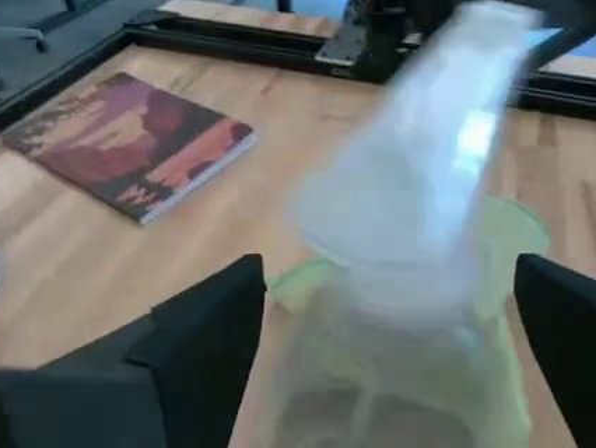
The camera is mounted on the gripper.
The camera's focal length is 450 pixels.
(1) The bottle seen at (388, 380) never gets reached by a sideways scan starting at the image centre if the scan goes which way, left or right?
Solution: left
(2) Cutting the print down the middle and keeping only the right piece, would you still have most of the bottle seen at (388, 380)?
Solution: yes
